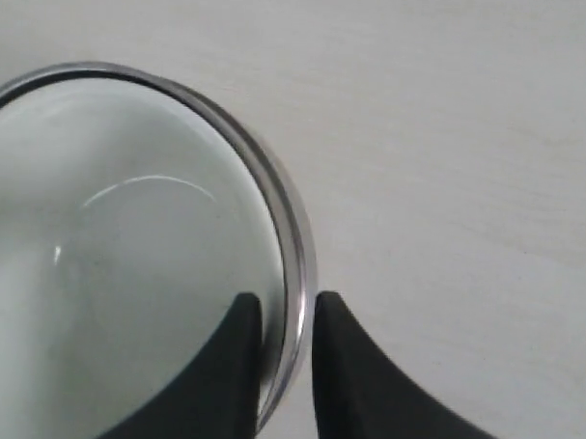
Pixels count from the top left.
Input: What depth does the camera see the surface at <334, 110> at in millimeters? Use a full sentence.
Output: From the lens, the surface at <334, 110> is about 207 millimeters away.
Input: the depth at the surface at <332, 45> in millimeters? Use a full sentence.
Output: The z-distance from the camera to the surface at <332, 45> is 207 millimeters.
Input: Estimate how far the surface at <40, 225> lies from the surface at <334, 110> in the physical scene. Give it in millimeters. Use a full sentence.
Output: In the real scene, the surface at <334, 110> and the surface at <40, 225> are separated by 125 millimeters, point to point.
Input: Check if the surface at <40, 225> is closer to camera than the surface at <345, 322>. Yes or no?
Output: no
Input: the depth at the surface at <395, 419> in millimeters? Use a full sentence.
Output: In this image, the depth of the surface at <395, 419> is roughly 68 millimeters.
